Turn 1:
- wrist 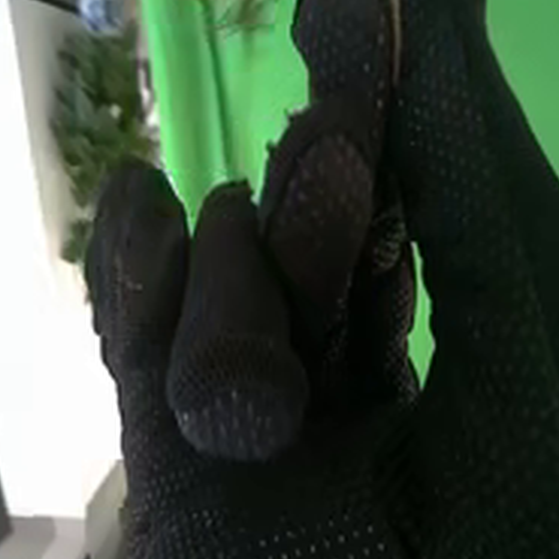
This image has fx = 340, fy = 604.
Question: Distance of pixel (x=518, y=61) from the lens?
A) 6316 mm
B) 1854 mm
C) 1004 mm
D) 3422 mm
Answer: C)

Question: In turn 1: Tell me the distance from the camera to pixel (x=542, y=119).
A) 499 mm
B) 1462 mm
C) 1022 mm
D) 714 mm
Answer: C)

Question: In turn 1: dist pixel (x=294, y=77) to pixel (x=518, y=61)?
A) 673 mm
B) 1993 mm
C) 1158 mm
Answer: A)

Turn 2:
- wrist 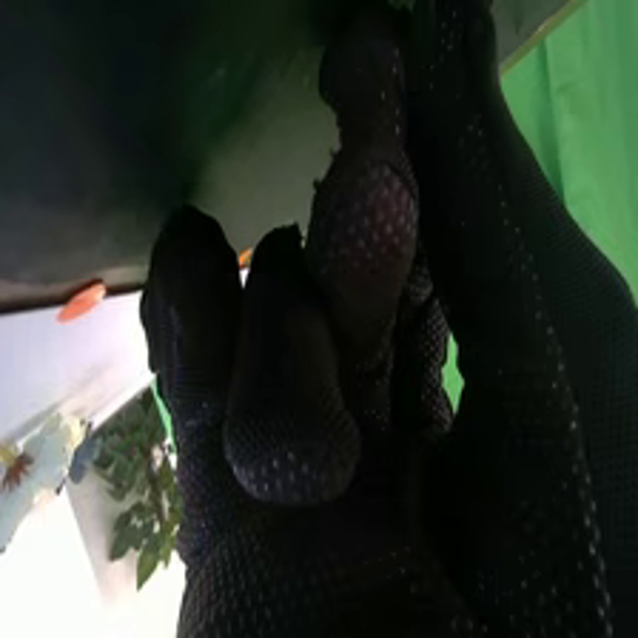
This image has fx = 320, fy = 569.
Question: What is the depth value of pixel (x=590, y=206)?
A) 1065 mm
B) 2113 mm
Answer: A)

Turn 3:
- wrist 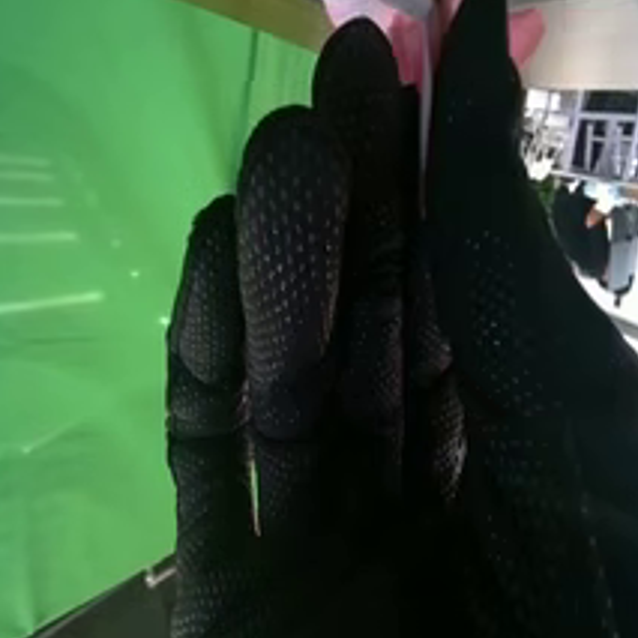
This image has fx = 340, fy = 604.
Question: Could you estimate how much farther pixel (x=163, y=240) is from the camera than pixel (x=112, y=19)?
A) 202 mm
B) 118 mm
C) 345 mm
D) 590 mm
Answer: A)

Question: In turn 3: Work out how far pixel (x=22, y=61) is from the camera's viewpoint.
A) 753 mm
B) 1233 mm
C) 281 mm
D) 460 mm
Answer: A)

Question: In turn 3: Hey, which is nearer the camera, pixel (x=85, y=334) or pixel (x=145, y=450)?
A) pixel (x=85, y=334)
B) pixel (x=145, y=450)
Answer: A)

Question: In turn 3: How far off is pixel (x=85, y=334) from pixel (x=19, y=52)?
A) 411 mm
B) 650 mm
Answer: A)

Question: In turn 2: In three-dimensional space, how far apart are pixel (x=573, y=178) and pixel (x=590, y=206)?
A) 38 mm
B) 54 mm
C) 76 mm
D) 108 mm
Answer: C)

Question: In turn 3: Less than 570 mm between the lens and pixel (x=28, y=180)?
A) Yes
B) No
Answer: B)

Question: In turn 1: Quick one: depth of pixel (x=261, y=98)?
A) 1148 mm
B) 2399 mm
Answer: A)

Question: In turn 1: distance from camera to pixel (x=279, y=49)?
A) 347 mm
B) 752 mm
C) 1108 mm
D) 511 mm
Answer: C)

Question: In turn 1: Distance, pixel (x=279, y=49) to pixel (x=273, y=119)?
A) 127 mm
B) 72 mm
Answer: A)

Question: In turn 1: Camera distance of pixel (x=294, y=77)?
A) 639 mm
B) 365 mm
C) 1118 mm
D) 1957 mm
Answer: C)

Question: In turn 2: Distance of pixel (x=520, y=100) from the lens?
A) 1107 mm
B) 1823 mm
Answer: A)

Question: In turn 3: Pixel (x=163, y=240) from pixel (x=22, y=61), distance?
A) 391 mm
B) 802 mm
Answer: A)

